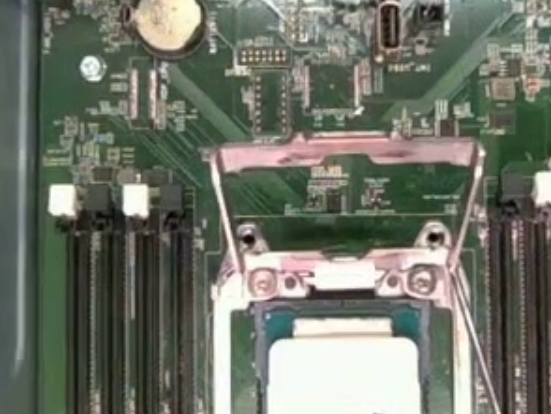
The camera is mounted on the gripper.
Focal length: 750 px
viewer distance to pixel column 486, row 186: 9 in
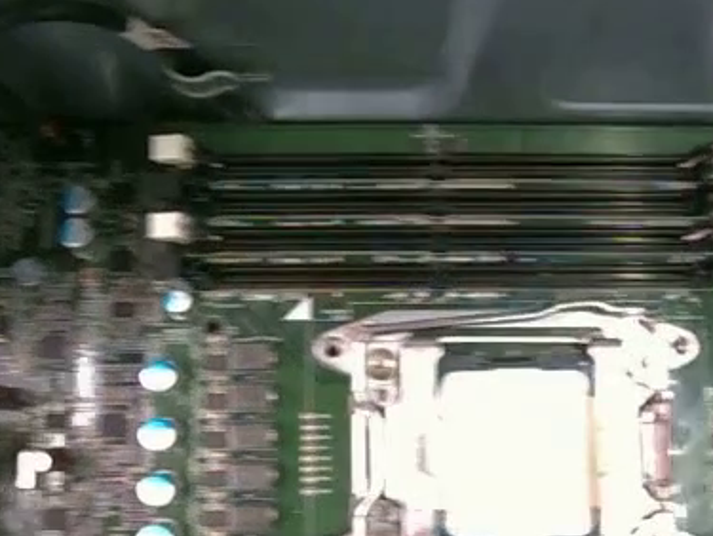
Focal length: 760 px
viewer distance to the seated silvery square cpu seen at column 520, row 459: 8 in
